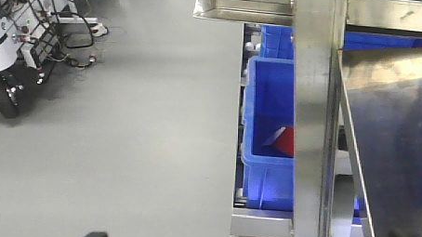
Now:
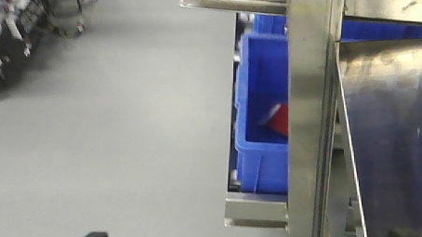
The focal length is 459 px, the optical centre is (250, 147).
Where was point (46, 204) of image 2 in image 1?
[51, 226]
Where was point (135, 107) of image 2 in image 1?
[142, 134]
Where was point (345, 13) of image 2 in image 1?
[347, 22]
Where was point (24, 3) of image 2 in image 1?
[39, 33]
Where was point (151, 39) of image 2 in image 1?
[159, 71]
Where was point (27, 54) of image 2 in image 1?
[40, 82]
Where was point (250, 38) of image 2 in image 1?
[257, 61]
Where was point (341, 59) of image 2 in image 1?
[344, 65]
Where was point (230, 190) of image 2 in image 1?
[235, 206]
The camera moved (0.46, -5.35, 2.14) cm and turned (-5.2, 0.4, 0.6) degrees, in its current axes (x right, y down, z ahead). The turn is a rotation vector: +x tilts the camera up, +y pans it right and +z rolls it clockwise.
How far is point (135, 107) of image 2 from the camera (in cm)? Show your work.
Same point in image 1: (142, 134)
Lens distortion: small
With the camera's turn undone = (142, 134) rotated by (5.2, -0.4, -0.6) degrees = (138, 93)
Shift in y = 93 - 107 = -14 px
Pixels from centre = 93 - 147 = -54 px
Depth = (focal length * move down - pixels from centre * move ahead) / shift = (459 * (-5.35) - (-54) * 2.14) / (-14) = (-2455.65 - (-115.56)) / (-14) = -2340.09 / (-14) = 167.1 cm
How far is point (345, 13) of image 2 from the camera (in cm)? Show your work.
Same point in image 1: (347, 22)
Lens distortion: small
With the camera's turn undone = (347, 22) rotated by (5.2, -0.4, -0.6) degrees = (345, -25)
Shift in y = -25 - 13 = -38 px
Pixels from centre = -25 - 147 = -172 px
Depth = (focal length * move down - pixels from centre * move ahead) / shift = (459 * (-5.35) - (-172) * 2.14) / (-38) = (-2455.65 - (-368.08)) / (-38) = -2087.57 / (-38) = 54.9 cm
